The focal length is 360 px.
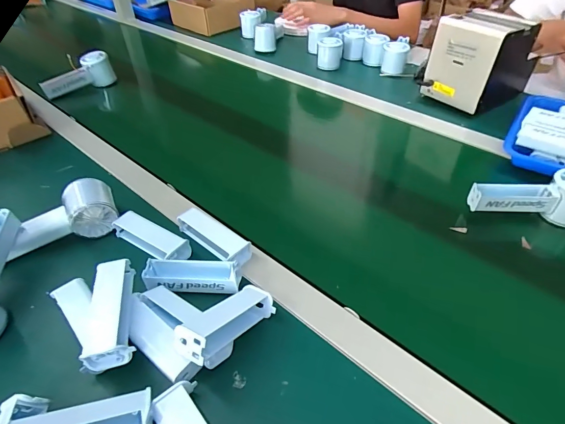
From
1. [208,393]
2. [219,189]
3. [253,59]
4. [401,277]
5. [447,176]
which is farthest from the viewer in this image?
[219,189]

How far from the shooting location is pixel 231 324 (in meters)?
0.331

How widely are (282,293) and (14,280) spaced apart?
12.00 inches

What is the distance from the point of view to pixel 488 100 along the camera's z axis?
74.3 centimetres

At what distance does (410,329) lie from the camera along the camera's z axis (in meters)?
1.028

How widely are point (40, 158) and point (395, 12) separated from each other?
3.578ft

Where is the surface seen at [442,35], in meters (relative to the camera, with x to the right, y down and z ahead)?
(0.289, -0.319, 0.651)

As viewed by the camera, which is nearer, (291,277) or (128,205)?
(291,277)

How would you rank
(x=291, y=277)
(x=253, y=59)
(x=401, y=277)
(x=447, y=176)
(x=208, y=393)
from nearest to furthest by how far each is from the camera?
(x=208, y=393) < (x=291, y=277) < (x=447, y=176) < (x=253, y=59) < (x=401, y=277)

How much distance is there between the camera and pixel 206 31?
40.53 inches

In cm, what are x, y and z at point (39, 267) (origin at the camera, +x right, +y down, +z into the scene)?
(-29.0, 6.6, 43.1)

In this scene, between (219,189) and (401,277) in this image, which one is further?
(219,189)

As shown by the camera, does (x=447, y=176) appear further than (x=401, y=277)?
No

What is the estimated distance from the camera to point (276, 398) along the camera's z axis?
0.322 meters

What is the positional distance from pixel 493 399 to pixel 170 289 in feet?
2.736

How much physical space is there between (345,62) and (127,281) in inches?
29.43

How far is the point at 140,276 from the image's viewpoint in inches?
15.59

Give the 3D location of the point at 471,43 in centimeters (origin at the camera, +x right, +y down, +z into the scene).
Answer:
(32.4, -28.9, 61.8)

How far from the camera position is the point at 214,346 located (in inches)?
12.37

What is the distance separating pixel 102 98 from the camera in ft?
2.733

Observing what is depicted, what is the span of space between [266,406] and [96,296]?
7.87 inches

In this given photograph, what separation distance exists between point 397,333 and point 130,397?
0.896m
